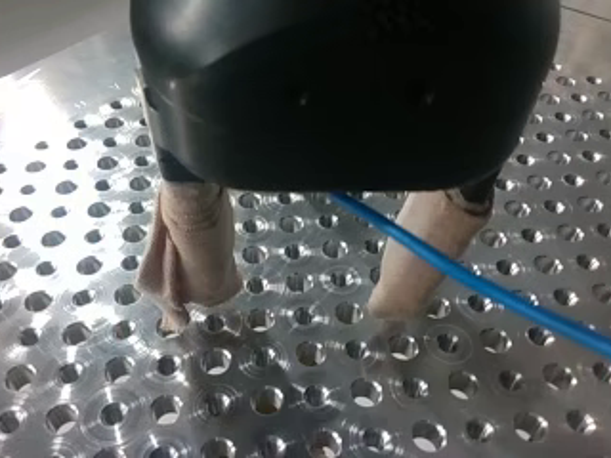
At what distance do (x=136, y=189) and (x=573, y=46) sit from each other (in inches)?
9.34

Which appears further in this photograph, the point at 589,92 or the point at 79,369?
the point at 589,92

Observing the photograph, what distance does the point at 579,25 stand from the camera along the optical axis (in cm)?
33.0

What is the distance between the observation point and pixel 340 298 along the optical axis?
189 millimetres

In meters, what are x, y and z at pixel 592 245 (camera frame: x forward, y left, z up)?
(0.210, -0.101, -0.006)

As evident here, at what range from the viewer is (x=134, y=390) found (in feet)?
0.54

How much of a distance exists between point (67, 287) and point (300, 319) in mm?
79

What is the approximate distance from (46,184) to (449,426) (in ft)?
0.57

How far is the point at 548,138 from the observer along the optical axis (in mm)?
257

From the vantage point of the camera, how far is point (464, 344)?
0.584 ft

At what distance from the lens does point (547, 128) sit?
260 mm

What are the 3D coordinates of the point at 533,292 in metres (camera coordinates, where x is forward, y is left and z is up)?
(0.194, -0.075, -0.021)

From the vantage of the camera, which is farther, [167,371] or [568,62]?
[568,62]

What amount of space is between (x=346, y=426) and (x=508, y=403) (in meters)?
0.05

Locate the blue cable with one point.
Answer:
(482, 287)

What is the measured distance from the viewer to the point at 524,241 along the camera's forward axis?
21.0 centimetres

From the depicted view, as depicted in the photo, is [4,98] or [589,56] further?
[589,56]

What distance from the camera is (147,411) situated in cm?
15.9
